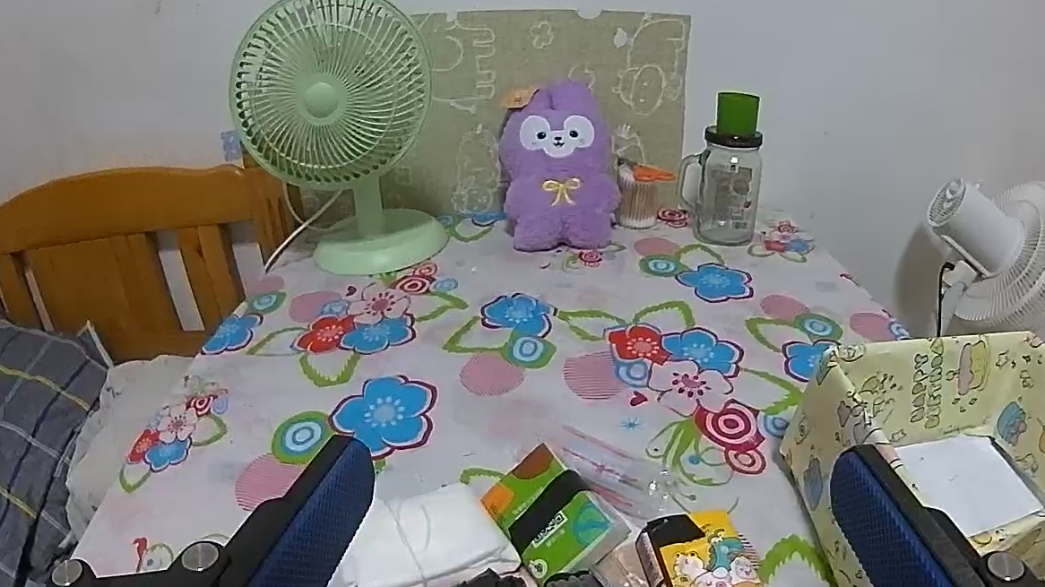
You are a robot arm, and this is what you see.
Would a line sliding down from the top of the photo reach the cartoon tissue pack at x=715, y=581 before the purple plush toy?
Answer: no
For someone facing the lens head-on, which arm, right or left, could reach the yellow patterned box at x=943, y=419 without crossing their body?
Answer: left
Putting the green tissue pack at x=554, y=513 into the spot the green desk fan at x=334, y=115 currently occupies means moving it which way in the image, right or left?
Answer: left
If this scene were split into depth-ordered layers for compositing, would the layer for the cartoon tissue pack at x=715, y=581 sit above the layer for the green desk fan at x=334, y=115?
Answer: yes
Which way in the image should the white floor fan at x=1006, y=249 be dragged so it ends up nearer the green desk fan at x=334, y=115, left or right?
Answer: left
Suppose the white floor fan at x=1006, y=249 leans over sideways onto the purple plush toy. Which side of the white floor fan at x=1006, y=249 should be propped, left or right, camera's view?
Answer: left
